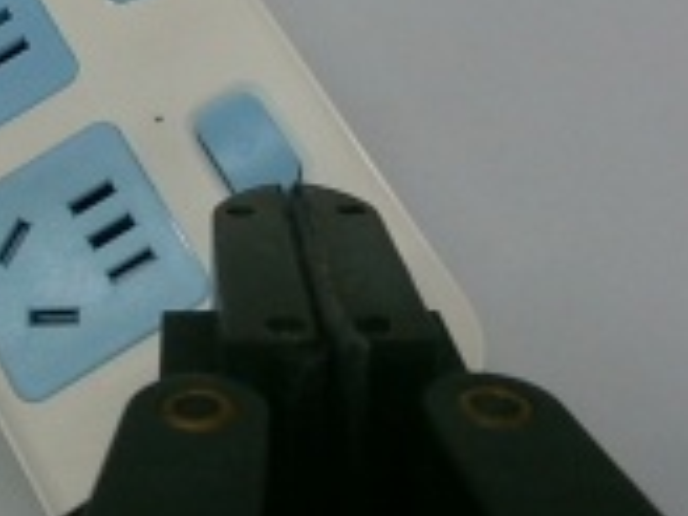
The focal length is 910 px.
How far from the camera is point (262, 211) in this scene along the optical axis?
0.11 metres

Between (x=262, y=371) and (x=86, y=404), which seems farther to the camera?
(x=86, y=404)

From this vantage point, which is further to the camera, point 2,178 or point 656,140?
point 656,140

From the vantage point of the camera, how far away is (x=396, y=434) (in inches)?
3.19

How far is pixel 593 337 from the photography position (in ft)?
0.56

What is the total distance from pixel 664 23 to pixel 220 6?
88 mm

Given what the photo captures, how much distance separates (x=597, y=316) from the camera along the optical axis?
0.565 ft

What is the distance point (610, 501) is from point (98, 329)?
91 millimetres

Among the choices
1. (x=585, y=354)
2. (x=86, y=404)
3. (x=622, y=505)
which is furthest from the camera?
(x=585, y=354)

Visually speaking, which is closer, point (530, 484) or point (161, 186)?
point (530, 484)

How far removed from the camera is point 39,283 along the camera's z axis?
0.14 meters

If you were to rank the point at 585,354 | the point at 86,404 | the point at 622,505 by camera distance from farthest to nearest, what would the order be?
the point at 585,354
the point at 86,404
the point at 622,505

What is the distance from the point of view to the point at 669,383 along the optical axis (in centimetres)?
17.1

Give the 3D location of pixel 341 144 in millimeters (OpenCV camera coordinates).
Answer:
(-1, -18, 145)

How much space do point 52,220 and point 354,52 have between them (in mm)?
70

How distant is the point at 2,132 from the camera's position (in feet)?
0.47

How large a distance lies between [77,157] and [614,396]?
0.335ft

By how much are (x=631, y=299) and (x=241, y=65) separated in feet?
0.27

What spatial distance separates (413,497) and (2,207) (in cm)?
9.0

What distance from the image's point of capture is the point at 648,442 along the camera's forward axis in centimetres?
16.9

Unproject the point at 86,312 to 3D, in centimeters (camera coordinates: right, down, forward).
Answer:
(-4.0, 0.8, 13.8)

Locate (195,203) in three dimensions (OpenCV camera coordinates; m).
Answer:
(-0.024, -0.009, 0.142)

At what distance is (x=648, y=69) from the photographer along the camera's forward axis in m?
0.18
